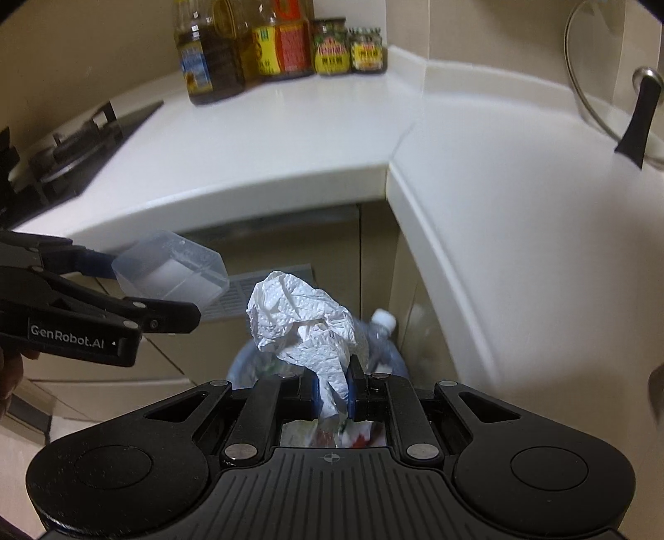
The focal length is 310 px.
Is the capped bottle located at (384, 320) nearer the camera than the spot at (330, 207), or is it the reverse? Use a full sentence.
Answer:
Of the capped bottle located at (384, 320) and the spot at (330, 207), nearest the camera position is the spot at (330, 207).
Depth to the spot at (109, 160), please. Use a full sentence.
Answer:
The estimated depth of the spot at (109, 160) from the camera is 14.5 in.
Work out how much farther the spot at (382, 108) lies from the camera than the spot at (225, 414) does. Use a full sentence.
Answer:
Behind the spot at (225, 414), at a greater camera distance, sits the spot at (382, 108), by 10.7 in.
